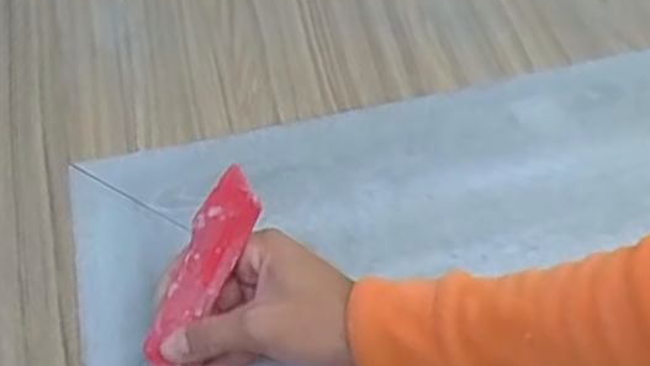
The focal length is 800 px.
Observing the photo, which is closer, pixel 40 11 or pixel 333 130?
pixel 333 130

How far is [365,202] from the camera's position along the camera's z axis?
1.901 ft

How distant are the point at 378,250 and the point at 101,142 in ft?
0.750

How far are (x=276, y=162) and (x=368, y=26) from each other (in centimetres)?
16.2

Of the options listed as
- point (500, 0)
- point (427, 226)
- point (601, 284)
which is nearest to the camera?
point (601, 284)

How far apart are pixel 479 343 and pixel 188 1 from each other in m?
0.431

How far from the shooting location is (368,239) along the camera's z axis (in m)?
0.564

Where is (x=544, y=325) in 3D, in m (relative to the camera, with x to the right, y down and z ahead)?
(0.108, 0.070, 0.391)

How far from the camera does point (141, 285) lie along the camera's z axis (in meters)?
0.544

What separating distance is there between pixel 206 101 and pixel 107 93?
0.080 meters

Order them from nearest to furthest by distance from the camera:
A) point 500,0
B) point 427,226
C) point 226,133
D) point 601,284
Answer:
point 601,284 → point 427,226 → point 226,133 → point 500,0

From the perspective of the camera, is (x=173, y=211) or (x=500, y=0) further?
(x=500, y=0)

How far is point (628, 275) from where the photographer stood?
0.379 m

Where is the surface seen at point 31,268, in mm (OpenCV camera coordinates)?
(-201, 58, 555)

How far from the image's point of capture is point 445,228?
560 mm

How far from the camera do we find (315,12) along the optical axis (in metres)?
0.693

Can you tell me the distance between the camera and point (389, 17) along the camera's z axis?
26.95 inches

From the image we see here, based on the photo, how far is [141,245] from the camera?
0.561 m

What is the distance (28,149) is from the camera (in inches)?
24.01

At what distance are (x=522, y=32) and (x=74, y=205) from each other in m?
0.381

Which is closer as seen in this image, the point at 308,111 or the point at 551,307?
the point at 551,307

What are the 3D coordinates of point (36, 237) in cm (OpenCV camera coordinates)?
(-20.2, 3.8, 56.8)

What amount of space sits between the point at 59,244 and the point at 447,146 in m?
0.287
